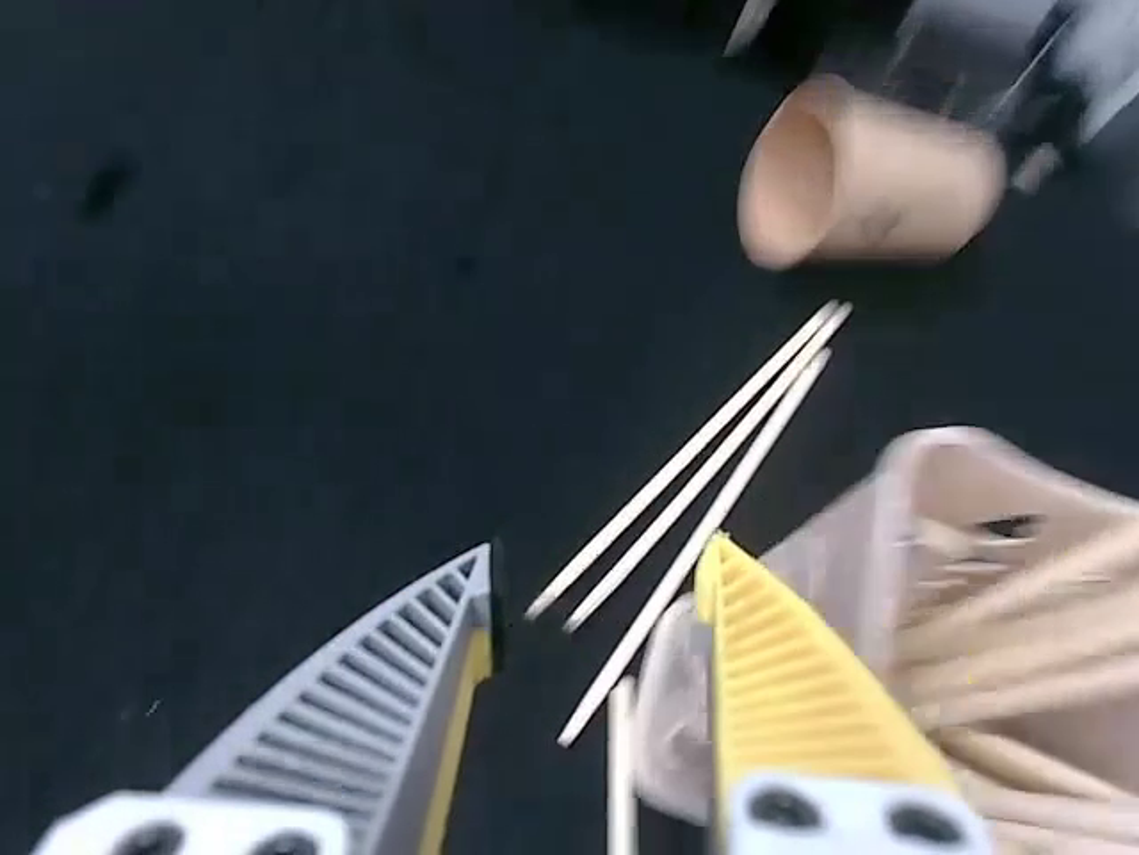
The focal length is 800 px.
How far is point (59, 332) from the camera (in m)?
0.291
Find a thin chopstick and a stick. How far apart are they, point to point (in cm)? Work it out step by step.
Thin chopstick: at (769, 399), depth ≈ 32.5 cm
Stick: at (678, 570), depth ≈ 29.3 cm
Offset in the image plane ≈ 7.6 cm
Depth offset = 32.5 - 29.3 = 3.2 cm
Straight-line distance = √(offset in the image plane² + depth offset²) = √(7.6² + 3.2²) = 8.2 cm
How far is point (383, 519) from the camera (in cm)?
28.4
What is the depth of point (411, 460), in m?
0.293
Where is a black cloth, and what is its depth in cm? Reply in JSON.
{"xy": [378, 284], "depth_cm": 31.9}
